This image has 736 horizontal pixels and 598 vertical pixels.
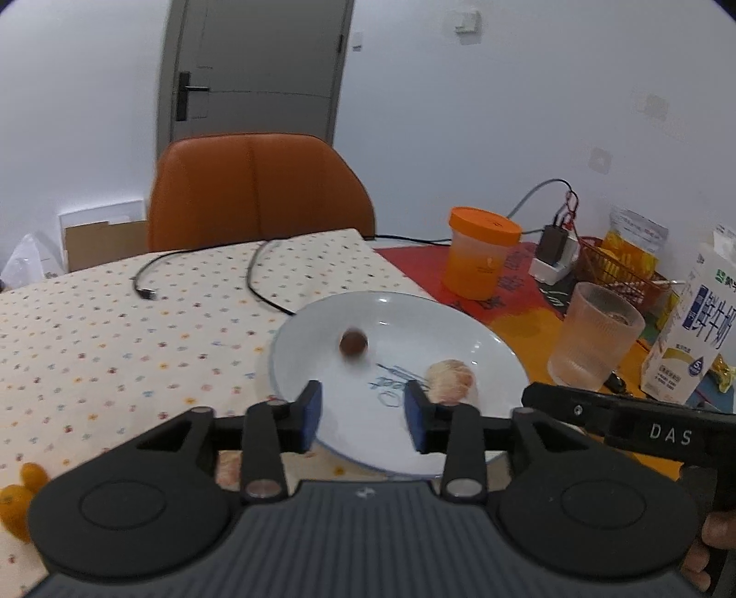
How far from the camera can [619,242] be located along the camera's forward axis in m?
0.548

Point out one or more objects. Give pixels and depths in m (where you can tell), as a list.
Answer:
- small brown round fruit (353, 343): 0.279 m
- red basket (617, 272): 0.495 m
- ribbed glass (594, 341)
- milk carton (690, 331)
- orange chair (258, 189): 0.601 m
- white plate (483, 341): 0.299 m

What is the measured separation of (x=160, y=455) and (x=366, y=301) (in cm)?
26.8

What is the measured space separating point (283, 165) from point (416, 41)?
2.739 feet

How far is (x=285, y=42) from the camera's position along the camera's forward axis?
46.62 inches

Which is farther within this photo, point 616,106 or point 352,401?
point 616,106

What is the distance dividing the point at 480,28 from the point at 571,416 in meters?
1.081

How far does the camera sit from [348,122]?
142.9cm

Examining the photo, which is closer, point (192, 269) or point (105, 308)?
point (105, 308)

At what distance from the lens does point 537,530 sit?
4.4cm

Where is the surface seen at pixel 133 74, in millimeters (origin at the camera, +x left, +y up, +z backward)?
(969, 971, -927)

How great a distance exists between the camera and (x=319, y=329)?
0.288 metres

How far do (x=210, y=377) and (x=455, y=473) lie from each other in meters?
0.235

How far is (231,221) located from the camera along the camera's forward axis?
1.832 feet

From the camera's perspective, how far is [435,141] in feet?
3.347

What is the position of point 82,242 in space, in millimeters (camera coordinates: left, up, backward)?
(1248, 285, -1106)

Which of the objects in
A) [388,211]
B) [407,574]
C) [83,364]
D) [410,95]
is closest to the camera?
[407,574]

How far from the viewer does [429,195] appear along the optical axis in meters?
1.104
